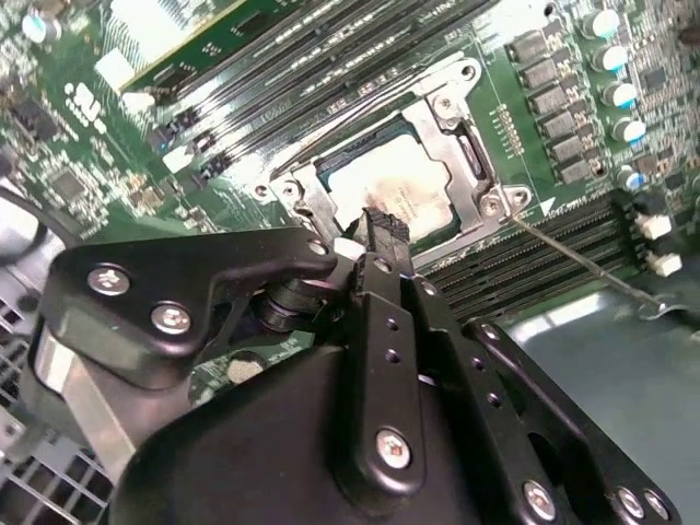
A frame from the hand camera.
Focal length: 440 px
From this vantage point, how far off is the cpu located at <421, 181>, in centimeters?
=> 17.3
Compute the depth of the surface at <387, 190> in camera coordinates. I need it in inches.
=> 6.9
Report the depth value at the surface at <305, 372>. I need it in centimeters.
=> 7.7
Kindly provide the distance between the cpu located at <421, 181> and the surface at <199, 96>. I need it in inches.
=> 3.6
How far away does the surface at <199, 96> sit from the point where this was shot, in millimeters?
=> 165
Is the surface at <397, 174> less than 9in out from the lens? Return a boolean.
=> true
